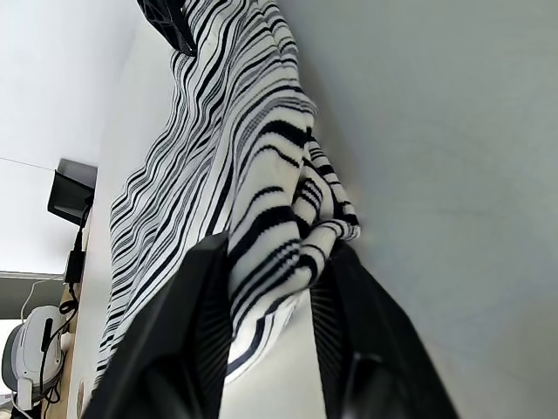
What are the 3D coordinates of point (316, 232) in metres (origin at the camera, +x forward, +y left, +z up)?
(0.076, -0.010, -0.003)

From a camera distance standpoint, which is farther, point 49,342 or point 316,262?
point 49,342

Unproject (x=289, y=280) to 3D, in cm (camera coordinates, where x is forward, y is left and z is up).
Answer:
(6.5, -0.2, -1.4)

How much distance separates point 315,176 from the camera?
9.0 centimetres

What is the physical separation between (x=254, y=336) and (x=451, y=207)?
74mm

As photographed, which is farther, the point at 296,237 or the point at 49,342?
the point at 49,342

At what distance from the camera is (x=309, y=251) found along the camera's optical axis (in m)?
0.07

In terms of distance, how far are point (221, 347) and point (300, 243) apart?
3.2cm

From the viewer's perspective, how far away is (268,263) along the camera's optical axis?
0.219 feet

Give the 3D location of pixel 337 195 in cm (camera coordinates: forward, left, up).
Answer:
(9.6, -2.1, 1.0)

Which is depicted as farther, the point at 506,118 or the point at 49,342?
the point at 49,342

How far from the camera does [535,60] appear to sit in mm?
76

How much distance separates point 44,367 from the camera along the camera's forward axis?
58.2 cm

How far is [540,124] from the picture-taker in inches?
2.88

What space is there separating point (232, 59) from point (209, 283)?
140 millimetres

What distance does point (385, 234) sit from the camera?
0.298 ft

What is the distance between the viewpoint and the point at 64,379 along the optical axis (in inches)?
21.82

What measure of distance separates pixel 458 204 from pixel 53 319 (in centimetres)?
84.7

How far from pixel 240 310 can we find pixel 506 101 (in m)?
0.10

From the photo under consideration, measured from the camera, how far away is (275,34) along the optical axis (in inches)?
5.06

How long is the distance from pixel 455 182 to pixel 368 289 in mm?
49
